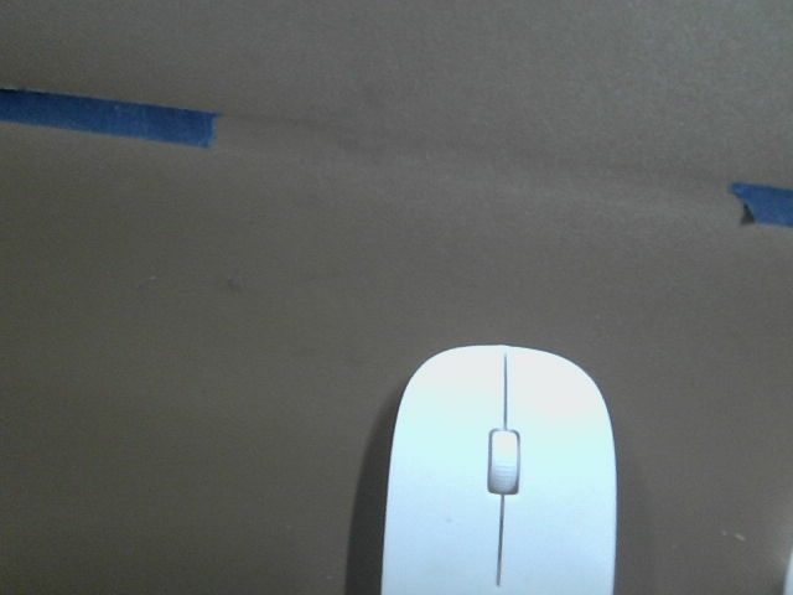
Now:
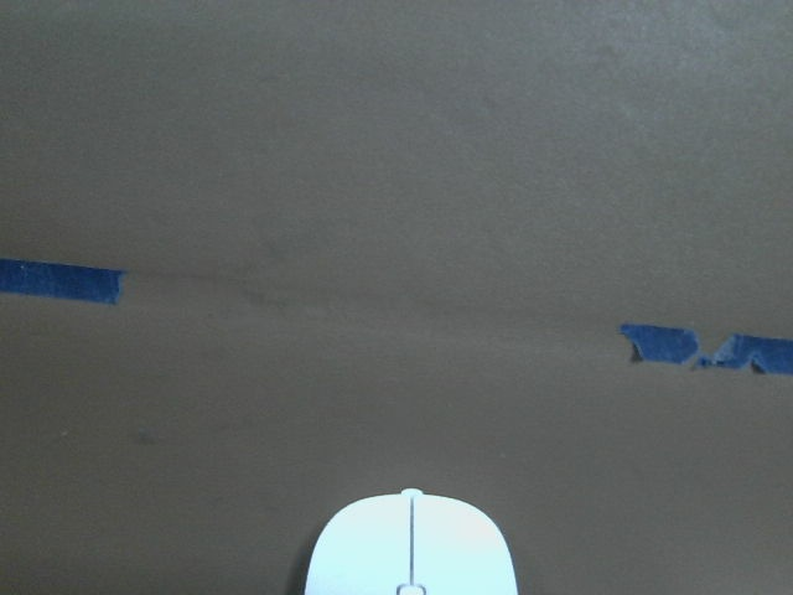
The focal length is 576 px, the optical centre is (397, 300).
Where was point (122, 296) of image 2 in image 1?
[214, 140]
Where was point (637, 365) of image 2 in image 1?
[747, 226]
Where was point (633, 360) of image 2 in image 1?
[744, 221]
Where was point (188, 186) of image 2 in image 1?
[286, 27]
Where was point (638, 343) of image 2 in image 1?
[750, 204]
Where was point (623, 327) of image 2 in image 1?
[735, 186]
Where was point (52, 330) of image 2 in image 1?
[144, 172]
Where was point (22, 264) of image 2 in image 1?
[117, 104]
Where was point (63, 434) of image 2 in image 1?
[151, 278]
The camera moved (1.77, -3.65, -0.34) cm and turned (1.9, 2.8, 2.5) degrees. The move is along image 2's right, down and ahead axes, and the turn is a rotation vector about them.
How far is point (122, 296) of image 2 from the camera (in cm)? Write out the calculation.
Match in image 1: (214, 140)
Lens distortion: small
With the camera's turn undone = (214, 140) rotated by (-1.9, -2.8, -2.5) degrees = (178, 167)
Disparity in y = 167 - 296 = -129 px
Pixels from centre = 167 - 300 = -133 px
Depth = (focal length * move down - pixels from centre * move ahead) / disparity = (576 * (-3.65) - (-133) * (-0.34)) / (-129) = (-2102.4 - 45.22) / (-129) = -2147.62 / (-129) = 16.6 cm
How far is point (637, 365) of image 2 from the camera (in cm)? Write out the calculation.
Match in image 1: (747, 226)
Lens distortion: small
With the camera's turn undone = (747, 226) rotated by (-1.9, -2.8, -2.5) degrees = (705, 233)
Disparity in y = 233 - 365 = -132 px
Pixels from centre = 233 - 300 = -67 px
Depth = (focal length * move down - pixels from centre * move ahead) / disparity = (576 * (-3.65) - (-67) * (-0.34)) / (-132) = (-2102.4 - 22.78) / (-132) = -2125.18 / (-132) = 16.1 cm
